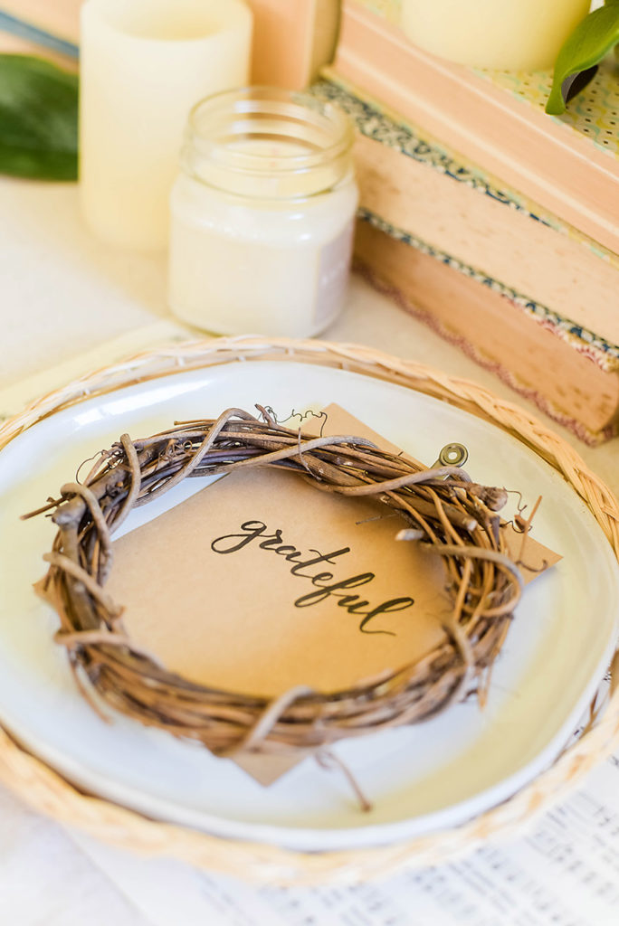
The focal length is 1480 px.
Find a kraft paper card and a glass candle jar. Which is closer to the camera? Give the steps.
Kraft paper card: pixel (280, 584), depth ≈ 48.5 cm
Glass candle jar: pixel (263, 215), depth ≈ 59.5 cm
Comparison: 48.5 < 59.5
Closer: kraft paper card
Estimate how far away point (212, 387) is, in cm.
56.2
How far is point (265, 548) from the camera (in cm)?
49.7
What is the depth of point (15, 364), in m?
0.614
